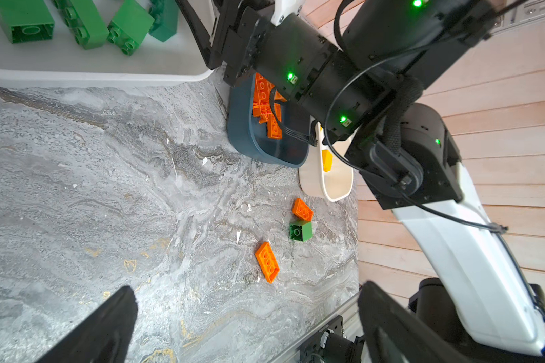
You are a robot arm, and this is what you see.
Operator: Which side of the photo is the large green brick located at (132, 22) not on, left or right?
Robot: right
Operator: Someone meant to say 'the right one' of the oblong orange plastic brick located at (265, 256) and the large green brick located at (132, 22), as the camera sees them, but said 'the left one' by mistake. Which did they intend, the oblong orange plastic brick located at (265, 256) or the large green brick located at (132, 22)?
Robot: the oblong orange plastic brick
